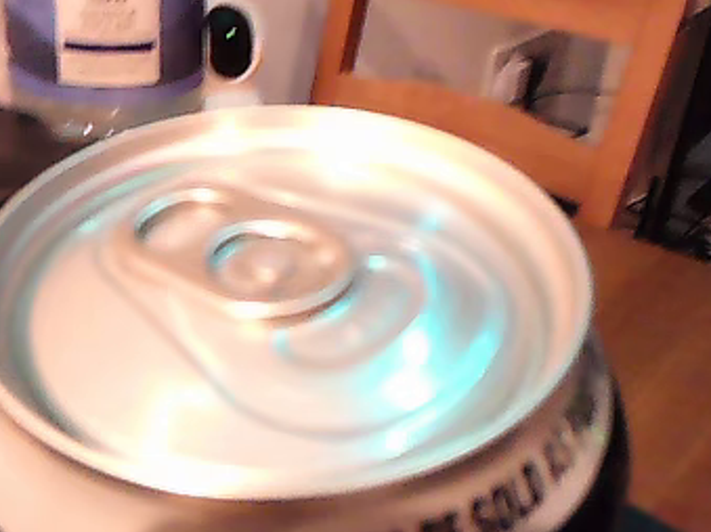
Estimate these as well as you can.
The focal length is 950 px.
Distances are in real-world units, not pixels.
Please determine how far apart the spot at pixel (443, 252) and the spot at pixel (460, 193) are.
0.8 cm
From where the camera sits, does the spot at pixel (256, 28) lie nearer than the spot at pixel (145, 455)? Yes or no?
No
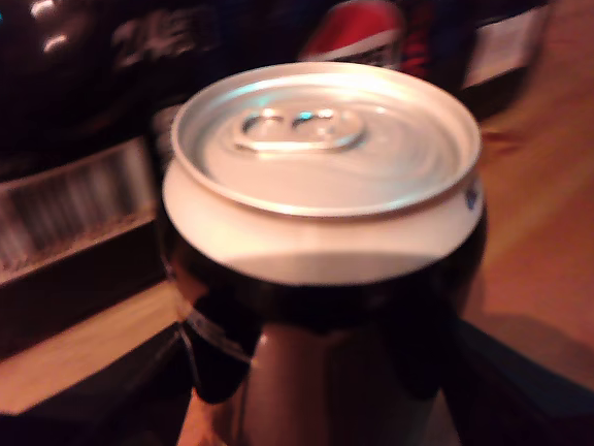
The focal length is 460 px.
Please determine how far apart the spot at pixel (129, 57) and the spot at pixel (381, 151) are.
9.8 cm
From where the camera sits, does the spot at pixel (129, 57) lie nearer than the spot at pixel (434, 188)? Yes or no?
No
